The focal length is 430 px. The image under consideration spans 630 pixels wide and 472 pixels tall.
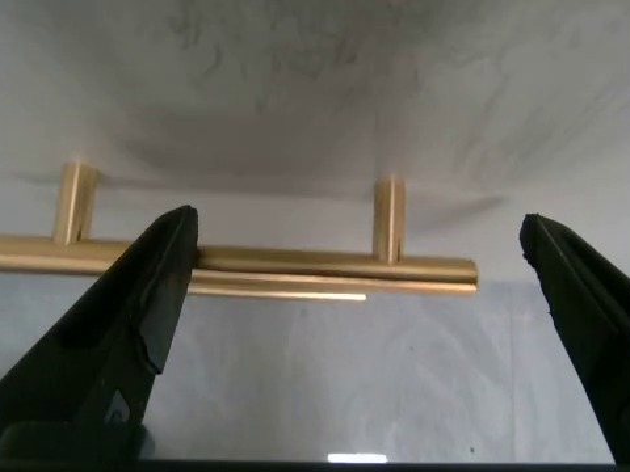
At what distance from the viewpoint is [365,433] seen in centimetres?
51.7

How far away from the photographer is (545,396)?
53.2 cm

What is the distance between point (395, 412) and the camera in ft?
1.73

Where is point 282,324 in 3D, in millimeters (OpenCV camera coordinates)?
(-38, 107, 522)

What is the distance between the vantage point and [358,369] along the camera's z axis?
528mm

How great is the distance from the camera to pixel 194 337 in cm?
51.7

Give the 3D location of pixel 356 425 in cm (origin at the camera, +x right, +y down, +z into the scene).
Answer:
(5.1, 23.0, 51.8)

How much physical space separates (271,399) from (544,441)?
34.4 centimetres

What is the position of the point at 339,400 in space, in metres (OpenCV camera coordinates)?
(0.030, 0.202, 0.524)

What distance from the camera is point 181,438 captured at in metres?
0.51

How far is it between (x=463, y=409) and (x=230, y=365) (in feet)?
0.97

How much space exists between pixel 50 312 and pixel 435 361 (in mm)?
476

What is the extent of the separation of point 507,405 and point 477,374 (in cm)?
5.7

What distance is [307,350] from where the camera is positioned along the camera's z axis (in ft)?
1.73

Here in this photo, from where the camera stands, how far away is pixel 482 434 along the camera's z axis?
1.718 feet

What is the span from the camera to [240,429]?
512 millimetres

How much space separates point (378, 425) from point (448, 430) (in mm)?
88

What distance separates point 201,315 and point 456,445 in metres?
0.35
